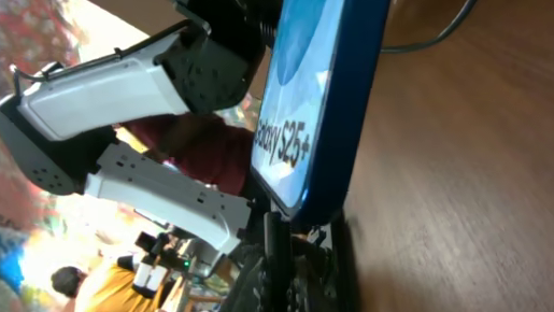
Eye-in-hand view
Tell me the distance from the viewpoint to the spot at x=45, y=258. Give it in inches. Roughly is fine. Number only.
144

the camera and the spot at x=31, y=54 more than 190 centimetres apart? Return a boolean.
True

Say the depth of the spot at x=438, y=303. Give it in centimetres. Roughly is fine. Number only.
34

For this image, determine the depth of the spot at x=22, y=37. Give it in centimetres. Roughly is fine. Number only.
272

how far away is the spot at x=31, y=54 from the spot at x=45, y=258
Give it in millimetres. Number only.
2097

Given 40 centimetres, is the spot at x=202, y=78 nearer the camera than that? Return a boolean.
True

